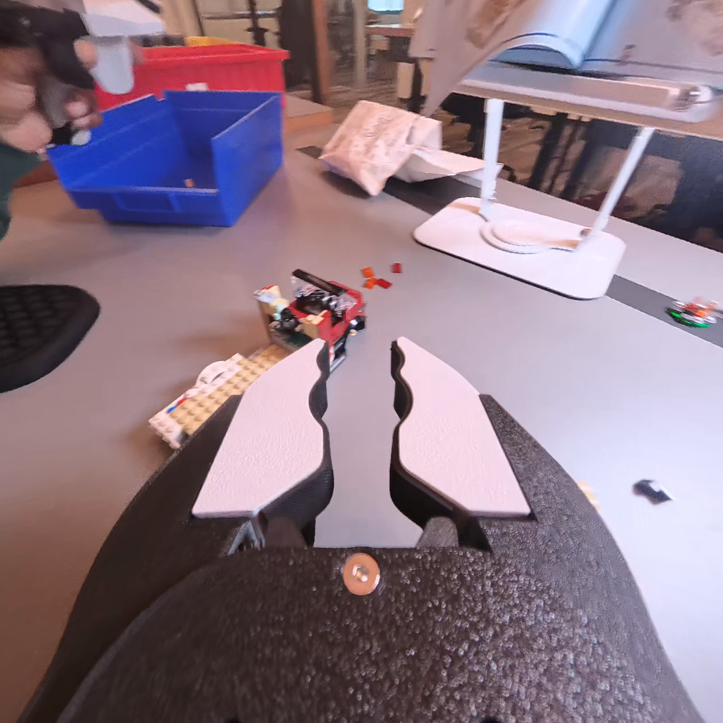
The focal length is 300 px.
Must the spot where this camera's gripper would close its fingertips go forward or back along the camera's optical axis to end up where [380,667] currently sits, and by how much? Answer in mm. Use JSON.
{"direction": "back", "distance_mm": 104}

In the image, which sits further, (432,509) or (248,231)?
(248,231)

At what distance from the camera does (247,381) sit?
0.223m

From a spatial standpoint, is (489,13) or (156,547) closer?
(156,547)

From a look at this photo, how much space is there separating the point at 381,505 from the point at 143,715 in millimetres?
160

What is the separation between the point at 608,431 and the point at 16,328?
0.480 meters

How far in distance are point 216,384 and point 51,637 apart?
5.72 inches

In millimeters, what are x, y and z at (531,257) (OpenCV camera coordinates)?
(200, -123, 359)

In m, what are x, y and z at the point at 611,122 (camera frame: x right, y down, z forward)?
(1.017, -0.969, 1.232)

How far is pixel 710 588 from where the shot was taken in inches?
6.19

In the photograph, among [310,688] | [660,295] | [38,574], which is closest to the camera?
[310,688]

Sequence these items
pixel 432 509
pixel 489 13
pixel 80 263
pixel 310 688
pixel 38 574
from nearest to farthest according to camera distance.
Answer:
pixel 310 688 → pixel 432 509 → pixel 38 574 → pixel 489 13 → pixel 80 263

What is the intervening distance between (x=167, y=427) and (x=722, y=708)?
31.0 centimetres

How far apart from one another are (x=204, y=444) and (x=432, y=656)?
0.064 metres

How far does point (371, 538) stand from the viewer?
0.174 meters

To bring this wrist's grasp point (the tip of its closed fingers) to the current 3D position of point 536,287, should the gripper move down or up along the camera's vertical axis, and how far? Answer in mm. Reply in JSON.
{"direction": "up", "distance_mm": 72}

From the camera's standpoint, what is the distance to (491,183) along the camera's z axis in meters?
0.399

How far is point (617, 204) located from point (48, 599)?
2.102 m

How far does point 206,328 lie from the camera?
288 millimetres

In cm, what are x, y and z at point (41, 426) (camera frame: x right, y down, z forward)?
(-23.3, 4.7, 22.1)

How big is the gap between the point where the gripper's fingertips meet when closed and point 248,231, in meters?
0.350

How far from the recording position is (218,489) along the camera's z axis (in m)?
0.066

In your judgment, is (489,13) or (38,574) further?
(489,13)

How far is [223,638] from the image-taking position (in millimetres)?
43

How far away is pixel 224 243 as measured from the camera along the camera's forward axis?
0.391m

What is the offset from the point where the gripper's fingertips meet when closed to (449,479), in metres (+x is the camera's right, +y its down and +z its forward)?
(0.020, 0.035, -0.075)

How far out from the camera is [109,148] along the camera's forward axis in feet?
1.424
